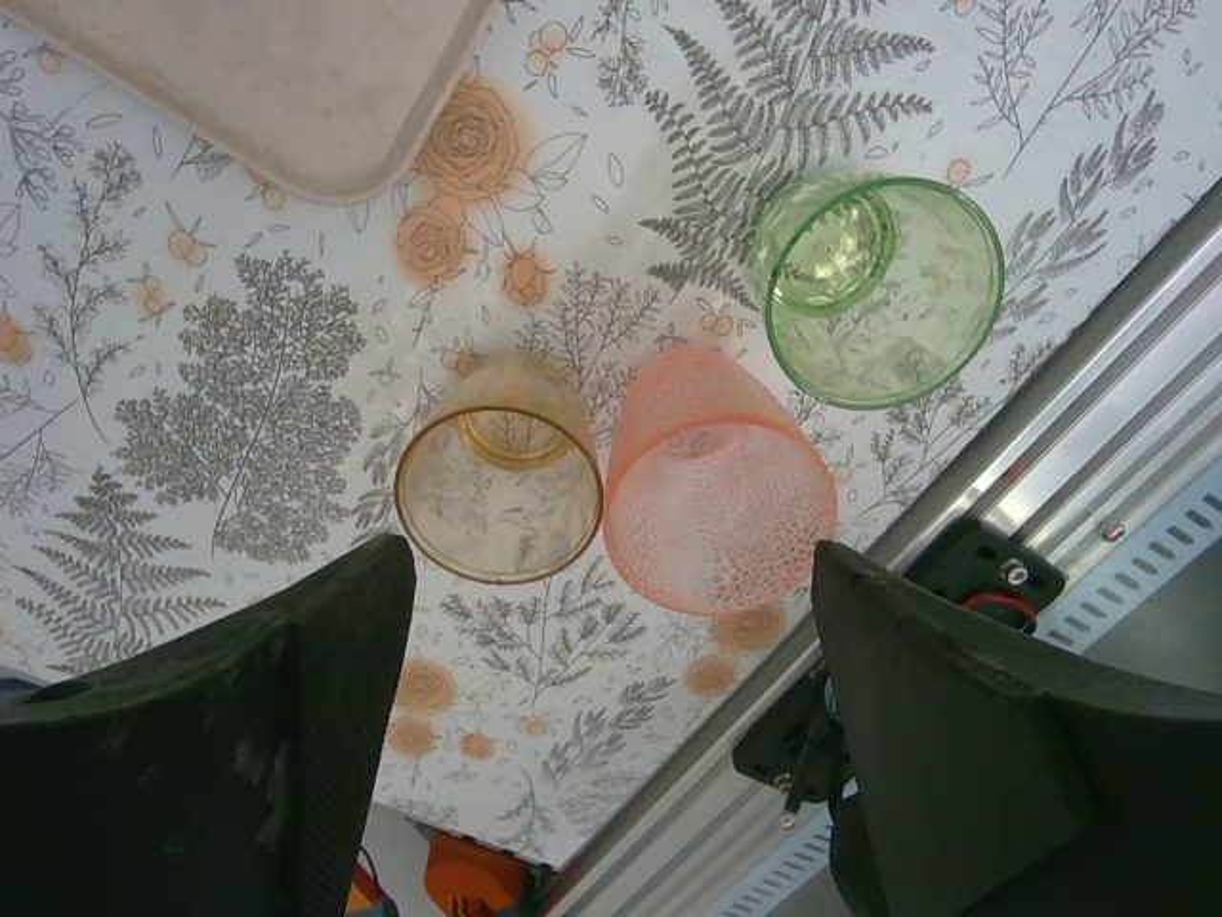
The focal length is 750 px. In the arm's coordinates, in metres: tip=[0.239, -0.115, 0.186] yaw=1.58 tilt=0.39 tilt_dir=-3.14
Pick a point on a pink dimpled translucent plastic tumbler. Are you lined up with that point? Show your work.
Pink dimpled translucent plastic tumbler: pixel (718, 488)
Spot straight below the gripper: (614, 302)
Error right in the picture: about 0.043 m
Error up in the picture: about -0.071 m
Picture right, in the arm's axes = (cos(yaw), sin(yaw)) = (cos(1.58), sin(1.58)) = (-0.009, 1.000)
Picture up, in the arm's axes = (-sin(yaw), cos(yaw)) = (-1.000, -0.009)
Move = error right * picture right + error up * picture up = 0.043 * (-0.009, 1.000) + (-0.071) * (-1.000, -0.009) = (0.071, 0.044) m
Goal = tip + move = (0.239, -0.115) + (0.071, 0.044) = (0.310, -0.071) m
Distance to move = sqrt(0.071^2 + 0.044^2) = 0.084 m
Lined up (within 0.02 m)? 0.084 >= 0.02, so no
